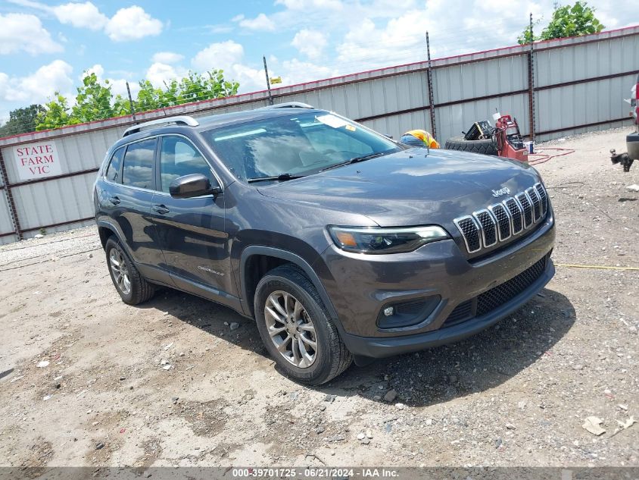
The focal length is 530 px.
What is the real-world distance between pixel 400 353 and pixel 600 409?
42.8 inches

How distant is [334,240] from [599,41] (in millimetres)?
16827

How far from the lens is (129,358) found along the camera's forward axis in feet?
15.2

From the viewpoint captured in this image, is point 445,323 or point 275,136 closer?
point 445,323

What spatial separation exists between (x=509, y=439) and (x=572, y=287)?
6.89ft

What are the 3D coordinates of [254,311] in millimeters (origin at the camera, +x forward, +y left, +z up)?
(3787, 459, -505)

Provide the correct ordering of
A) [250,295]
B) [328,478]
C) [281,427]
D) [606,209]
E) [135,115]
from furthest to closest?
[135,115], [606,209], [250,295], [281,427], [328,478]

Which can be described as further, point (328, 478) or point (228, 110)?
point (228, 110)

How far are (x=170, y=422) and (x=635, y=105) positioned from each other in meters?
7.88

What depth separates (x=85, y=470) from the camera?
10.3ft

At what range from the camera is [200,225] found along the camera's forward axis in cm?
403

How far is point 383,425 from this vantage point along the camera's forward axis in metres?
3.05

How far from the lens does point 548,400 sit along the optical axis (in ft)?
9.83

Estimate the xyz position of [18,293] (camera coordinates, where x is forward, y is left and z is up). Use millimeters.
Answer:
(7579, 4271, -763)

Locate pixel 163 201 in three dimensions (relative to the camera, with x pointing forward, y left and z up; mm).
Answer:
(4511, 1320, 326)

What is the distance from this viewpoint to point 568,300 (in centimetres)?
416

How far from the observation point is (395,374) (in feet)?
11.6

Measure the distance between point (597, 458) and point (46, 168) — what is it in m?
14.7

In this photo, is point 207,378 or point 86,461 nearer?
point 86,461

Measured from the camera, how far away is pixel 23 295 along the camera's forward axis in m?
7.44

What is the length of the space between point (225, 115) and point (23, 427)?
2872 millimetres

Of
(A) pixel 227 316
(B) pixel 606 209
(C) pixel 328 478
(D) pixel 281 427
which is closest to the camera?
(C) pixel 328 478

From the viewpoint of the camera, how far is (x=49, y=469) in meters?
3.22
